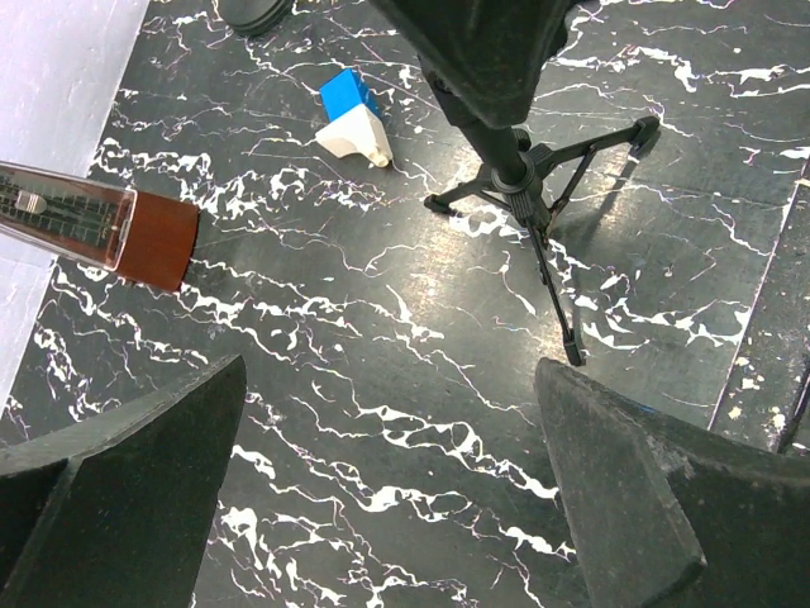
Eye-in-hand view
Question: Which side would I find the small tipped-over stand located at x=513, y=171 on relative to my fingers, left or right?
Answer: right

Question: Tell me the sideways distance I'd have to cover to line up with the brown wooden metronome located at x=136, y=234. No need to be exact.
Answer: left by 0.24 metres

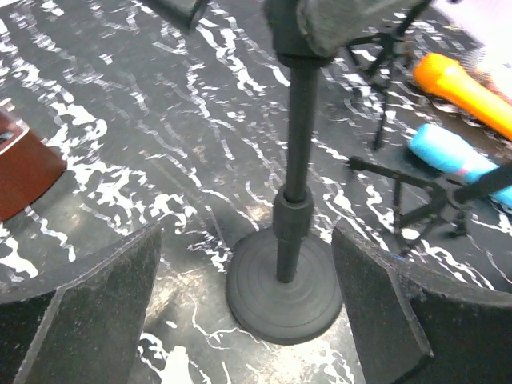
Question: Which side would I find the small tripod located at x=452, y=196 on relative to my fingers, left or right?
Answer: right

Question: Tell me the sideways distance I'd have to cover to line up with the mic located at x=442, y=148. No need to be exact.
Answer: right by 0.23 metres

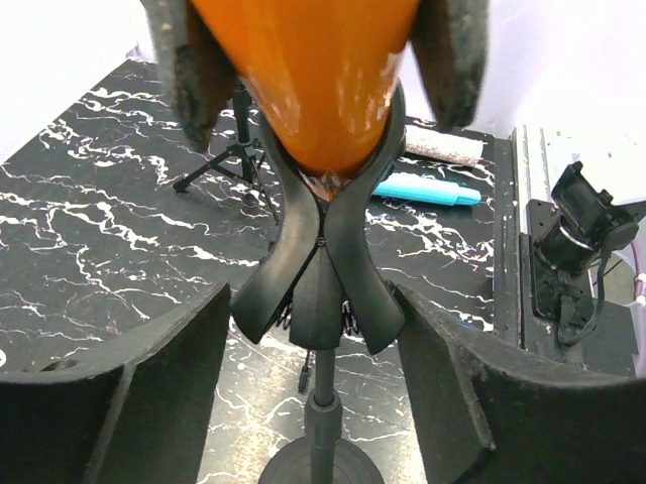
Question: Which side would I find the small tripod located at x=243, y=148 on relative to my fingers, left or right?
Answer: left

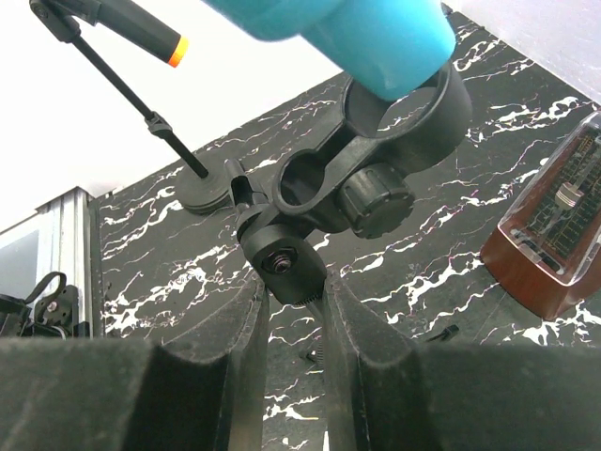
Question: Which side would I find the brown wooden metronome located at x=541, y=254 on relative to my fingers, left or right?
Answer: right

